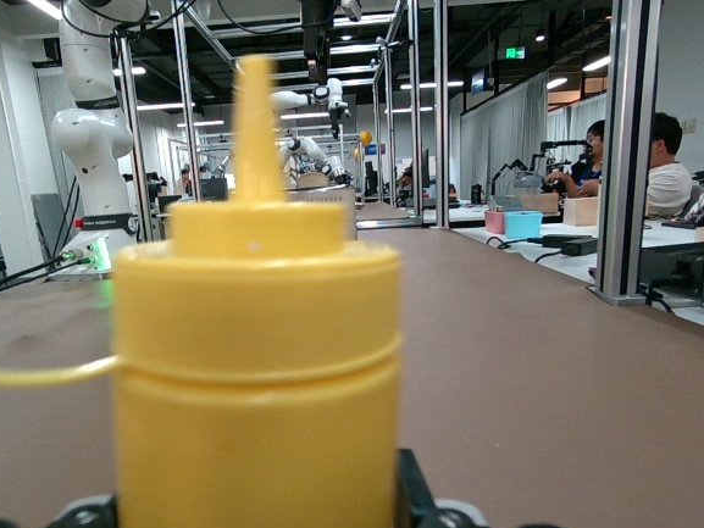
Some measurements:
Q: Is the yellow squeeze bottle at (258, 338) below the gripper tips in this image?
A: no
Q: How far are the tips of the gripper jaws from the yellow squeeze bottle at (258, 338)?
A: about 9.4 cm
